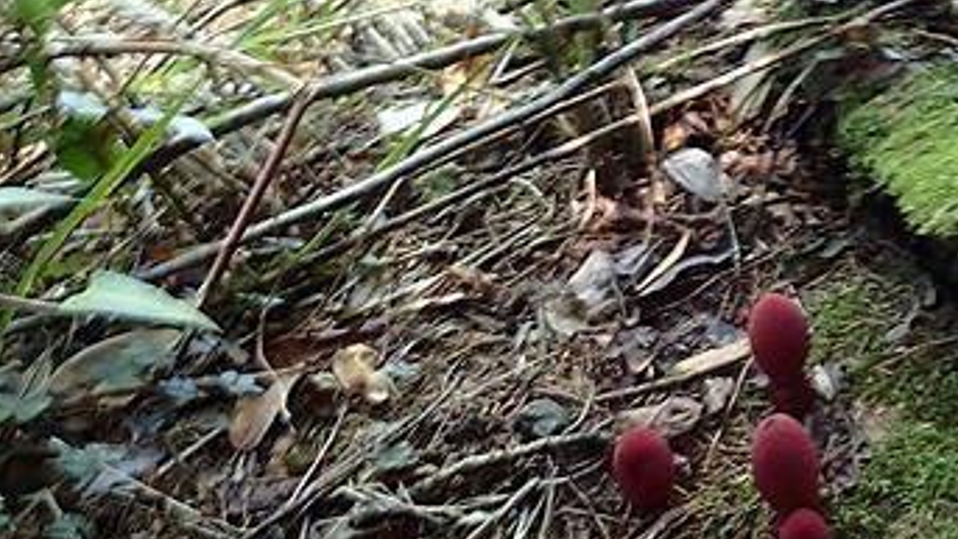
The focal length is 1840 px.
<question>Would a 70 mm slot accommodate the small red mushroom seen at (786, 464) widthwise? Yes or no?</question>
<answer>Yes.</answer>
<question>depth of the broad green leaf seen at (135, 303)
In millimetres, please.</question>
<answer>974 mm.</answer>
<question>How long is the small red mushroom seen at (786, 464), measured along its longest visible side in millimetres?</question>
<answer>58 mm.</answer>
<question>Find the depth of the small red mushroom seen at (786, 464). In millimetres, please.</question>
<answer>1104 mm.</answer>
